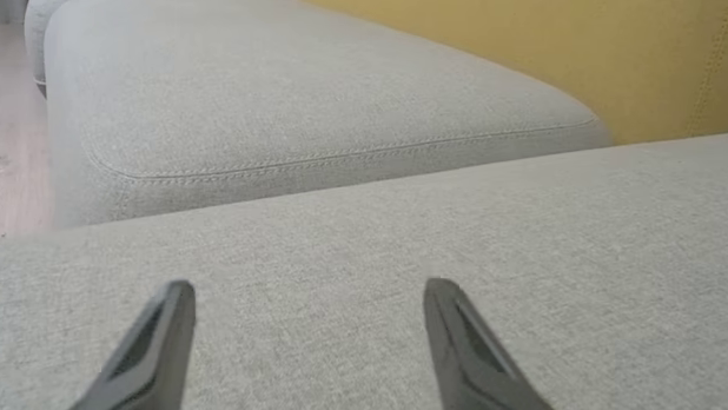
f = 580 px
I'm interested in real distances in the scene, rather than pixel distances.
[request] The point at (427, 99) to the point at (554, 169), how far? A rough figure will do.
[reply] It's about 24 centimeters.
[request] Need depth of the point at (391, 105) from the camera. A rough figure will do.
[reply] The point at (391, 105) sits about 56 centimeters away.
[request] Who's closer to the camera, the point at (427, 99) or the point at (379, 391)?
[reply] The point at (379, 391) is nearer the lens.
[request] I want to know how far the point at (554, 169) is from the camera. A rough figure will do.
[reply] Maybe 36 centimeters.
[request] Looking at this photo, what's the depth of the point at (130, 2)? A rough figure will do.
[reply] Looks like 108 centimeters.
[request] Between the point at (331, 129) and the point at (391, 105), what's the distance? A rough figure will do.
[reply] That's roughly 8 centimeters.
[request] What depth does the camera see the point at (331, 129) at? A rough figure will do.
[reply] Its depth is about 51 centimeters.
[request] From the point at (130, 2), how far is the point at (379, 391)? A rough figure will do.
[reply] Best guess: 110 centimeters.
